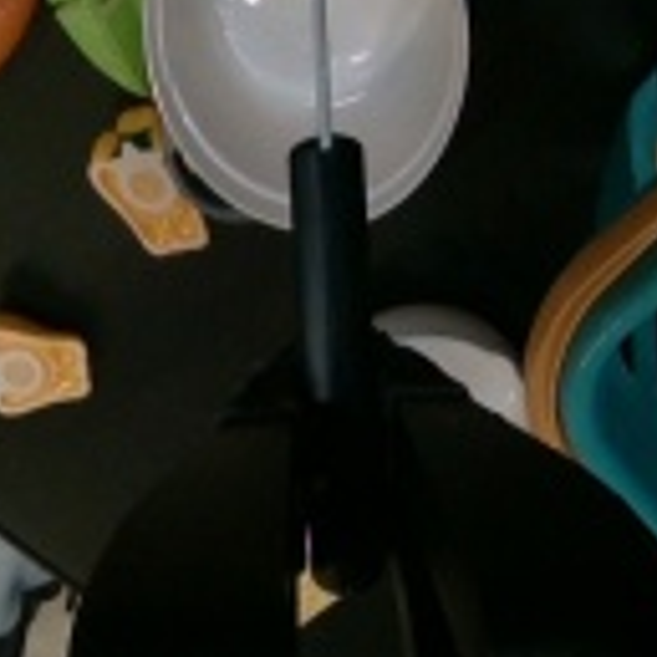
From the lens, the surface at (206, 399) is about 45.7 centimetres away.
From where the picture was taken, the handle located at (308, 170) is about 12.0 centimetres away.
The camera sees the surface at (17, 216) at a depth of 40.3 centimetres.
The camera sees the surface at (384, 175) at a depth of 31.7 centimetres.
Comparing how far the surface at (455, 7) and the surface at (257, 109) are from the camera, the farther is the surface at (257, 109).
